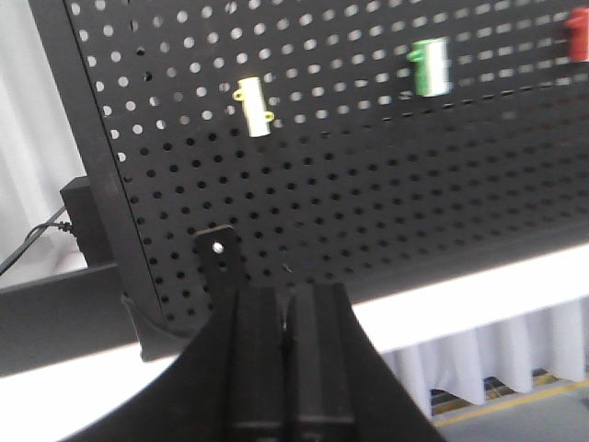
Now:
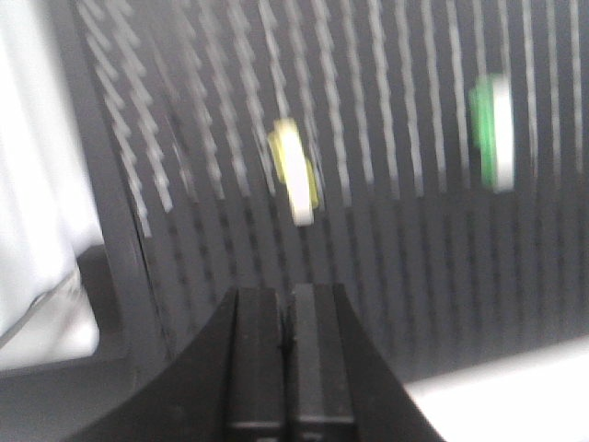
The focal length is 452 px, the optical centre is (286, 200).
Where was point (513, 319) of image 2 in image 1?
[454, 225]
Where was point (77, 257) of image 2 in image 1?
[62, 190]
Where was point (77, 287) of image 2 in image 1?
[68, 220]
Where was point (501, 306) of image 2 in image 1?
[443, 213]
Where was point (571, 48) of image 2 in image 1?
out of view
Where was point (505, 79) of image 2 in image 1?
out of view
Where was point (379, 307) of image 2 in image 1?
[334, 219]
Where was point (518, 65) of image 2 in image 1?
out of view
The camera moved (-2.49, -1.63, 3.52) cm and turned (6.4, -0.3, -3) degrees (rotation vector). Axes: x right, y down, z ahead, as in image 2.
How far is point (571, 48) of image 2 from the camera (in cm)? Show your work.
Match in image 1: out of view, so can't triangulate
Estimated depth ≈ 29.3 cm
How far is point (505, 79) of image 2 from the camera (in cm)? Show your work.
Match in image 1: out of view, so can't triangulate
Estimated depth ≈ 29.0 cm
